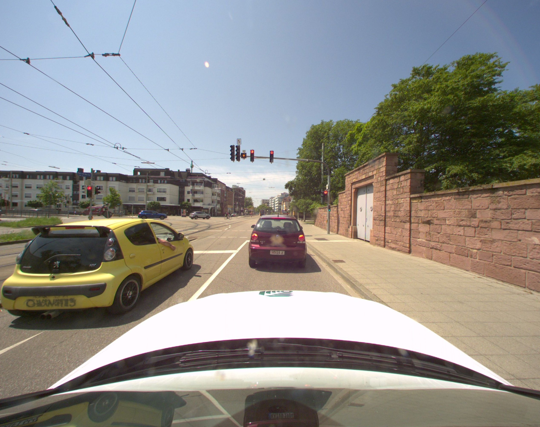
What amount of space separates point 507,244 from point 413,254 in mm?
2837

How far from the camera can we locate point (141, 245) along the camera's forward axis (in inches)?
145

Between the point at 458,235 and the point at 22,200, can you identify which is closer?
the point at 458,235

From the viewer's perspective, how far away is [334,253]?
7291mm

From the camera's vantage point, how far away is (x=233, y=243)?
10217 mm

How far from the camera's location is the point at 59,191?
205ft

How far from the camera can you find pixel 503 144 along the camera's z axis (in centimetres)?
1302

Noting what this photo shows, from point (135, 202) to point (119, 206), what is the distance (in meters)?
10.9

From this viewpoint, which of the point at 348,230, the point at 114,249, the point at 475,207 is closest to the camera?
the point at 114,249

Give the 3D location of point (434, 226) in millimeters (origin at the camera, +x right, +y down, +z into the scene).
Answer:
(4724, 360, 5863)

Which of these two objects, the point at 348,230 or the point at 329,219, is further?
the point at 329,219

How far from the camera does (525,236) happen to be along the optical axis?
3.72 meters

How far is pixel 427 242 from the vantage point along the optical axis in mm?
6137

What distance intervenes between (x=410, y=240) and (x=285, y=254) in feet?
14.9

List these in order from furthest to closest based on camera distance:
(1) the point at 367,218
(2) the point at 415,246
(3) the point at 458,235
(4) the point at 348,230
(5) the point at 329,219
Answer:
1. (5) the point at 329,219
2. (4) the point at 348,230
3. (1) the point at 367,218
4. (2) the point at 415,246
5. (3) the point at 458,235

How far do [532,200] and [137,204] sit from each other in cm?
7547

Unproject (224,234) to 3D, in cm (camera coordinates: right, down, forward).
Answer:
(-309, 143, 1420)

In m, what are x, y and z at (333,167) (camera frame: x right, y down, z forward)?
(7.47, -5.40, 24.26)

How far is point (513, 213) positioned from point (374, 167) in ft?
18.8

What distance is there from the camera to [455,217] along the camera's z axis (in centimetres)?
518

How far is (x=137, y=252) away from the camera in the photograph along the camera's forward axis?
357 centimetres

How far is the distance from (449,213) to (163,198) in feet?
254

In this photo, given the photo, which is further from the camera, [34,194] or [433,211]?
[34,194]
